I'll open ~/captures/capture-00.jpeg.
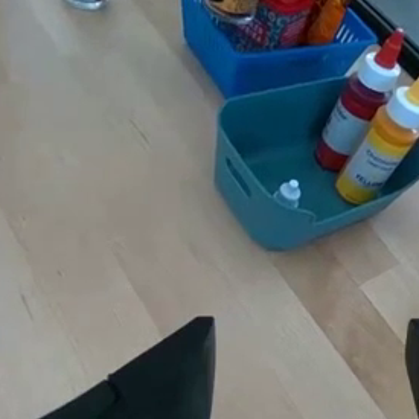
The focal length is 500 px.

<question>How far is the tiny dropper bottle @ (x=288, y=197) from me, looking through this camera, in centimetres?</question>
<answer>32.7 cm</answer>
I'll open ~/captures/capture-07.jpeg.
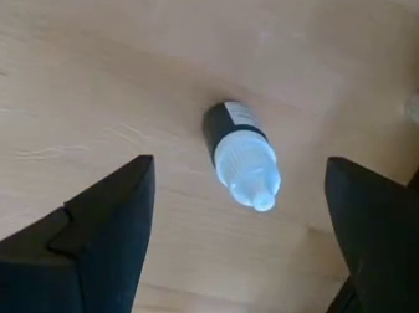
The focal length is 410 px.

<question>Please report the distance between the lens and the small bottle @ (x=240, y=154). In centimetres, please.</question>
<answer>11.5 cm</answer>
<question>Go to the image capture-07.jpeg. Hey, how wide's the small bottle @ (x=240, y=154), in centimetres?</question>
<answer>1.8 cm</answer>
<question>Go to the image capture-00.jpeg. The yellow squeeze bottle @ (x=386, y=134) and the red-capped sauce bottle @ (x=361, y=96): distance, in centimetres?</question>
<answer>3.6 cm</answer>
